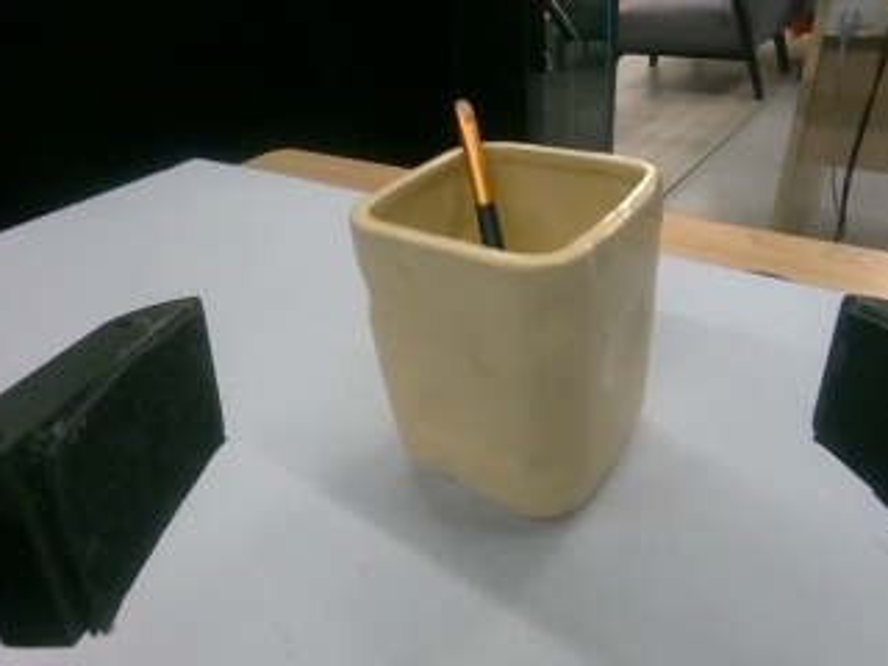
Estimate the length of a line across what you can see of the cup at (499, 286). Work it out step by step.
Actual size ≈ 13.5 cm
Opposite edges: (482, 496), (512, 142)
Size in pixels = √((512 − 482)² + (496 − 142)²) = 355 px
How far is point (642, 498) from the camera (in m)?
0.227
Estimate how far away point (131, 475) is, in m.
0.070
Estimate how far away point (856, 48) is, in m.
1.206
